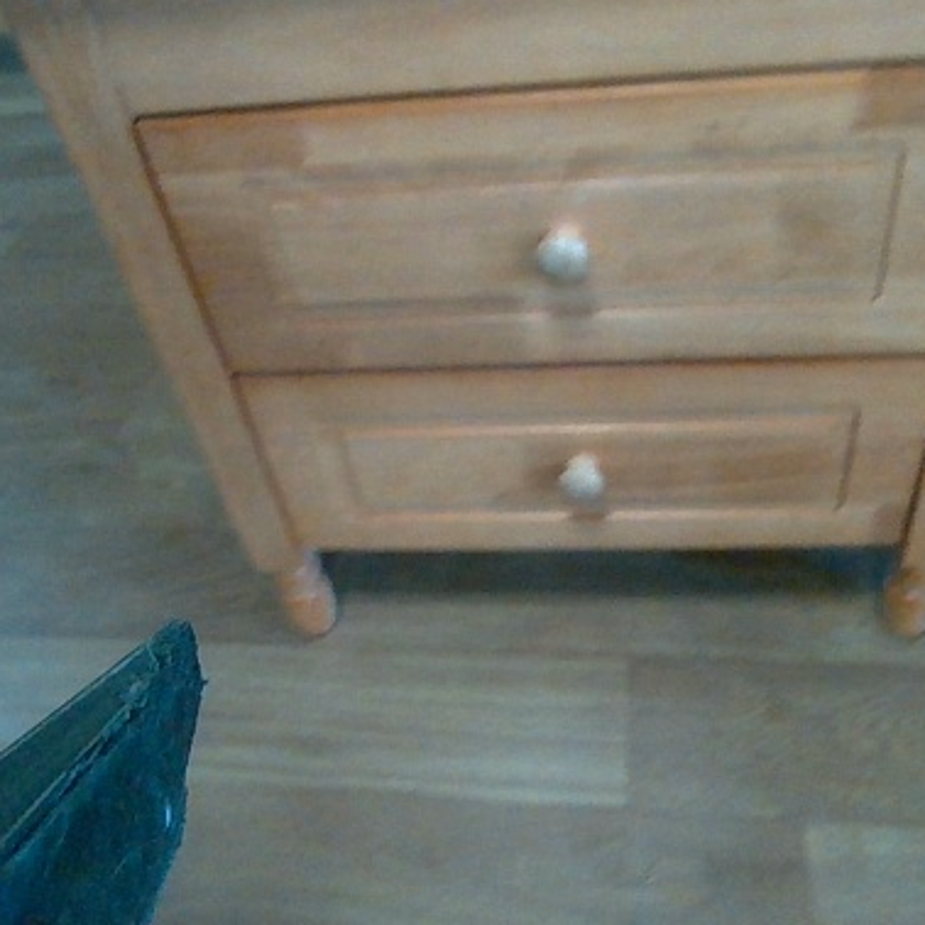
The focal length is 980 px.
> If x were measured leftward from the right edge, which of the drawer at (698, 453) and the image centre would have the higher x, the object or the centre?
The centre.
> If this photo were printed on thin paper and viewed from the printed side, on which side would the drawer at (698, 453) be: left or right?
Right.
